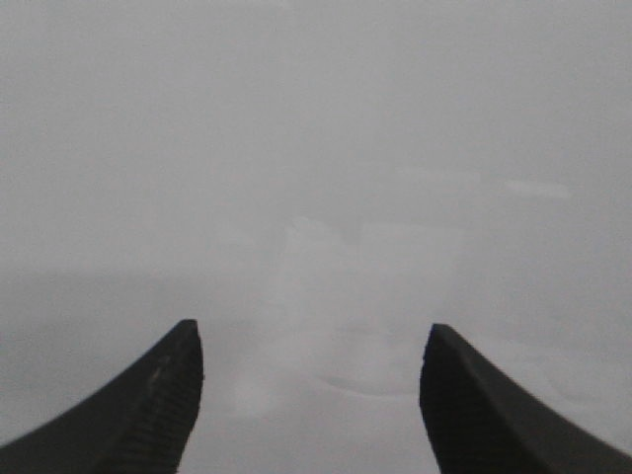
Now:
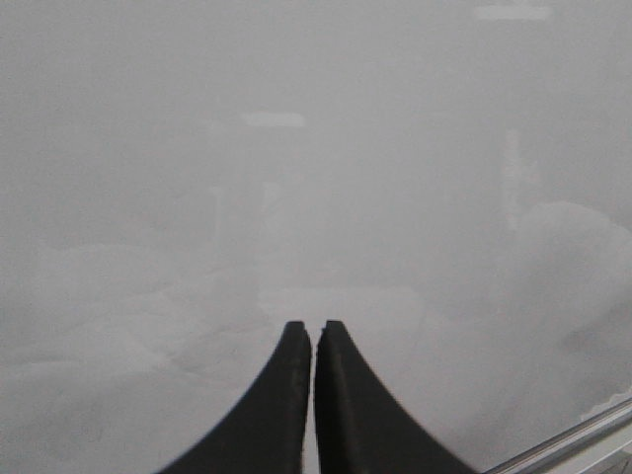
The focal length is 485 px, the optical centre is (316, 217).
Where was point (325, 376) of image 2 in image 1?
on the gripper
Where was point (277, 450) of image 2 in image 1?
on the gripper
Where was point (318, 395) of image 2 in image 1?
on the gripper
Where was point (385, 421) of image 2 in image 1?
on the gripper
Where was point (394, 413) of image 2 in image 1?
on the gripper
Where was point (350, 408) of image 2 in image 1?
on the gripper
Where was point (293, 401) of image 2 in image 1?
on the gripper
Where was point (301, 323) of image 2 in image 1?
on the gripper
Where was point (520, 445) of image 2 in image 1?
out of view
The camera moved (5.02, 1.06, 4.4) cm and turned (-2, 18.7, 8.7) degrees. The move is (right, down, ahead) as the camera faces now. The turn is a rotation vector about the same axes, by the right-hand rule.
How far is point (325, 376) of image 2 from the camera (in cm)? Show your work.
Same point in image 1: it moves with the camera, so can't triangulate
Depth by eye ≈ 9.5 cm
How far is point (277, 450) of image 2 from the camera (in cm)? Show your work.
Same point in image 1: it moves with the camera, so can't triangulate
Depth by eye ≈ 6.5 cm
